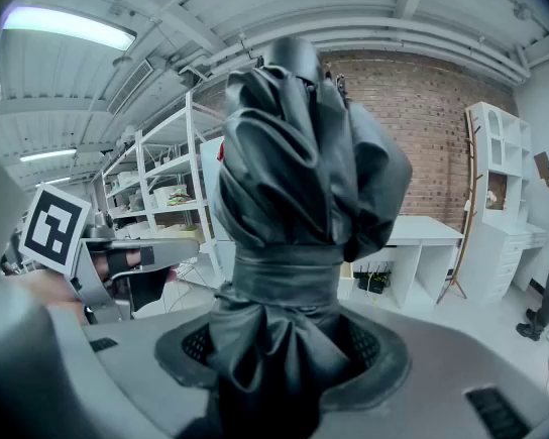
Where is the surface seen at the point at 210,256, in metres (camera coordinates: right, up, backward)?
(-0.593, -0.342, -1.339)

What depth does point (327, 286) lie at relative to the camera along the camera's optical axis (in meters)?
0.08

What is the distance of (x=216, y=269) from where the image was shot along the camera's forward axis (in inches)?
53.92

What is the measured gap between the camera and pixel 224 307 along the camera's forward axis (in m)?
0.08

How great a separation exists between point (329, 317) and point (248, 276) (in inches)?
2.01

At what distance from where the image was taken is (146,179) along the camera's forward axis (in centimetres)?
146.7

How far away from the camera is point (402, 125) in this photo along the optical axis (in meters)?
1.06

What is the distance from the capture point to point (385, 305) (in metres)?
1.09

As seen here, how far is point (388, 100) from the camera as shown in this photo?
1.03 meters

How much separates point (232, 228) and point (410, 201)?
1799mm

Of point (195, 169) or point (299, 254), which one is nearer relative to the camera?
point (299, 254)

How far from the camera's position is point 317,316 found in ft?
0.24

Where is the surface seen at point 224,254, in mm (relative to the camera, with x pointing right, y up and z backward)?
(-451, -317, -1328)

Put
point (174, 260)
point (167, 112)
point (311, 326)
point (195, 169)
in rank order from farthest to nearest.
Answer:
point (167, 112) → point (195, 169) → point (174, 260) → point (311, 326)

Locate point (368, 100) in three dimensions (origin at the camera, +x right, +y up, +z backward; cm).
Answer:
(89.5, 116.1, -110.2)

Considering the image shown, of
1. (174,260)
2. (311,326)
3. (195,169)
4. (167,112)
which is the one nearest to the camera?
(311,326)

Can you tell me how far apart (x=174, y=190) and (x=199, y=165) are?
523mm

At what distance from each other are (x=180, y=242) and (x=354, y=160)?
0.617 feet

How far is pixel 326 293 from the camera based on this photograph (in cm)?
7.7

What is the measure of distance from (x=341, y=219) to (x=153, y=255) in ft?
0.56

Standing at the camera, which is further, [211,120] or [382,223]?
[211,120]

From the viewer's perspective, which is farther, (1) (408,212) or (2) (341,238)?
(1) (408,212)

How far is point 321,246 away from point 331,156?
4.8 cm
